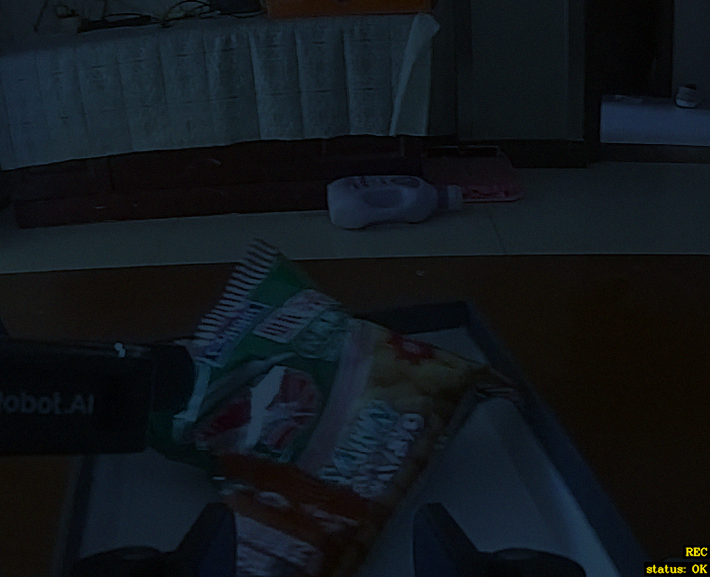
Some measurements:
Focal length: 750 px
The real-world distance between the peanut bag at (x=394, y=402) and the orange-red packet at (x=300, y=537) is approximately 0.06 metres.
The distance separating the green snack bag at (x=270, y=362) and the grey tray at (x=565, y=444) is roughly 0.11 metres.
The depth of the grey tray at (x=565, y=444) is 0.27 metres.
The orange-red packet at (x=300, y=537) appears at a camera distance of 0.24 metres.
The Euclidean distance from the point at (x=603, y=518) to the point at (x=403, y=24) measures 1.76 metres.
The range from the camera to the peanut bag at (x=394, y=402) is 0.28 metres.
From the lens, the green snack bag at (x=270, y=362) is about 0.29 metres away.
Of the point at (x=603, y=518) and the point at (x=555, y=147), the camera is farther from the point at (x=555, y=147).
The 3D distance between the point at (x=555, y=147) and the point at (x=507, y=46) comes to 0.36 metres.
